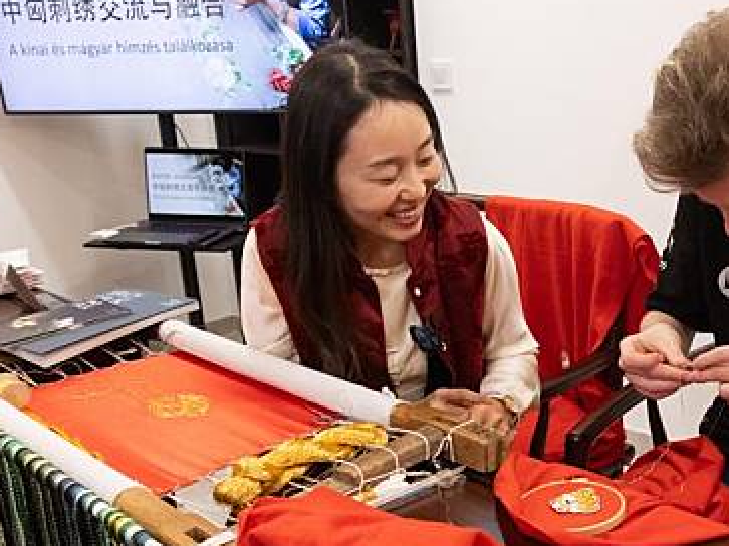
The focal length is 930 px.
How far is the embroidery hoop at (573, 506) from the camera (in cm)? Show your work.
Endpoints: (521, 499), (627, 507)
Physical size ≈ 10.9 cm
Size in pixels = √((627 - 521)² + (507 - 499)²) = 106 px
Distance from the camera = focal length × physical size / size in pixels = 930 × 10.9 / 106 = 95.6 cm
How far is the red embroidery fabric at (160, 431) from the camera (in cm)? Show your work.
Endpoints: (28, 409), (329, 418)
Physical size ≈ 40.4 cm
Size in pixels = √((329 - 28)² + (418 - 409)²) = 301 px
Distance from the camera = focal length × physical size / size in pixels = 930 × 40.4 / 301 = 124.8 cm
